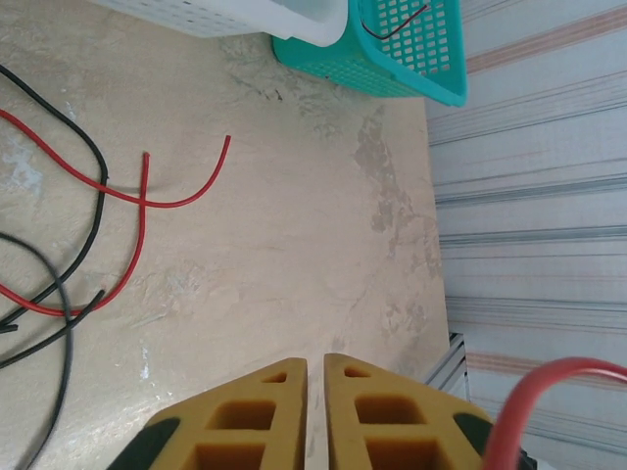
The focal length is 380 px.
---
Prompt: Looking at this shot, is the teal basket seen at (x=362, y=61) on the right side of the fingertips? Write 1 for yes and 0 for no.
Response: 1

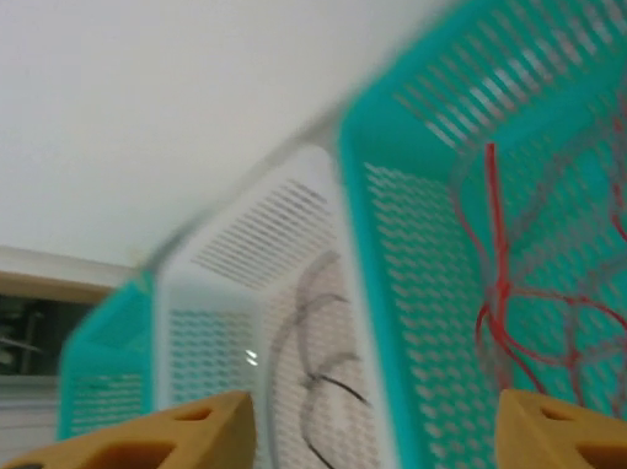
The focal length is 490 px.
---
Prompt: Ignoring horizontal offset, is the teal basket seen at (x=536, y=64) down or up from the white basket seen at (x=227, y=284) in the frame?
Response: up

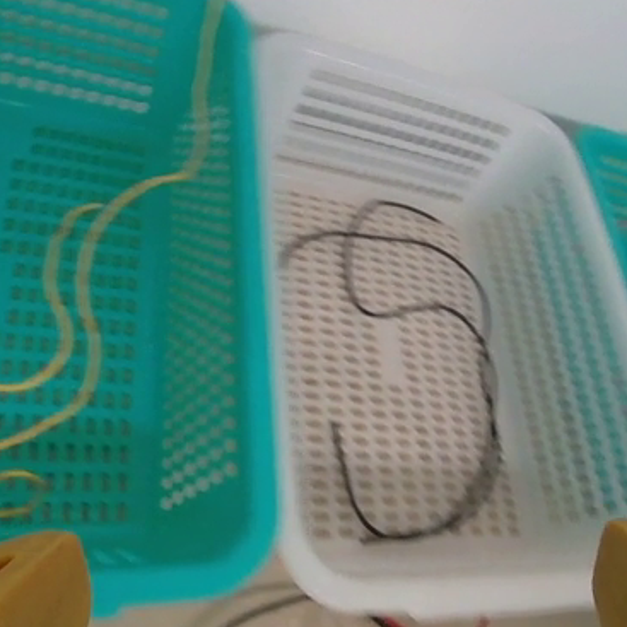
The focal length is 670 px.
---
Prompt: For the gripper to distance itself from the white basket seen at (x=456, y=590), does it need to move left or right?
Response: left

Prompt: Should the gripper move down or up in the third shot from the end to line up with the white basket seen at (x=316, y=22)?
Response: up

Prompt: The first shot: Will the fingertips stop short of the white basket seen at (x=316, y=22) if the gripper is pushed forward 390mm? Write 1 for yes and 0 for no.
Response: 0

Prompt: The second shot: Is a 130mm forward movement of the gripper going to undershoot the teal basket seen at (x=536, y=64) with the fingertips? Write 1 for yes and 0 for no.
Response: 1

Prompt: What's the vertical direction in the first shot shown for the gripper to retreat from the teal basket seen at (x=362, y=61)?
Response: down

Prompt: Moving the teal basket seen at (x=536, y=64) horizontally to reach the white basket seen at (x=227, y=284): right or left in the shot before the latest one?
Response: left

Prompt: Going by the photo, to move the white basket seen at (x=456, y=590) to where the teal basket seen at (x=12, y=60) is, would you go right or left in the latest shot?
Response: left

